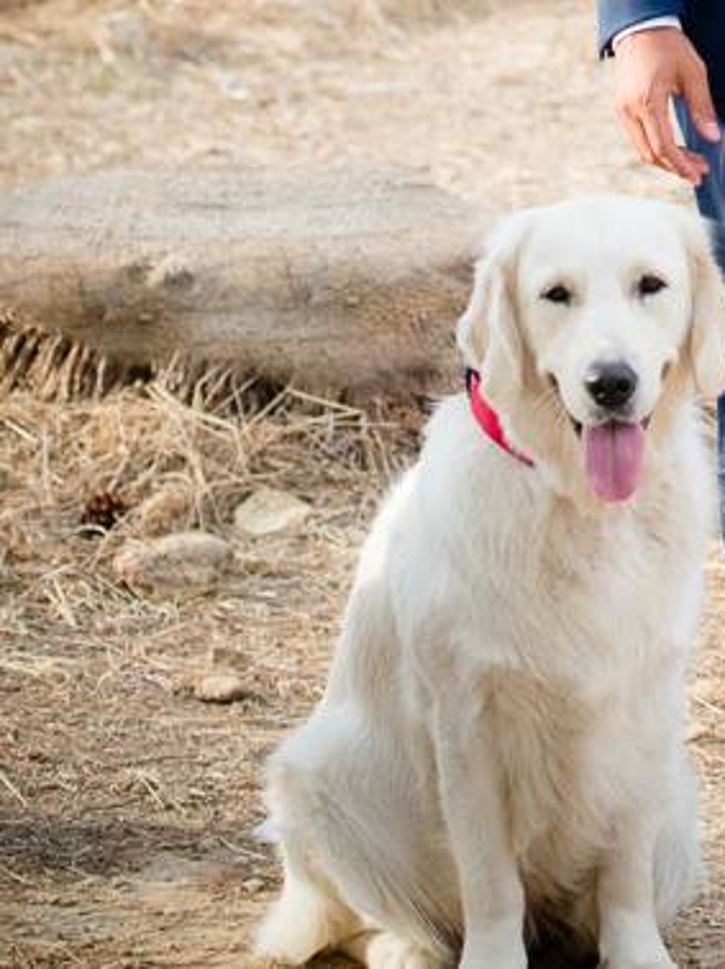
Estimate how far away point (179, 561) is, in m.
10.227
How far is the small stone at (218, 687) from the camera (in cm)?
908.6
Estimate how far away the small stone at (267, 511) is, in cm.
1088.3
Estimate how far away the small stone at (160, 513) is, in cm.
1067.2
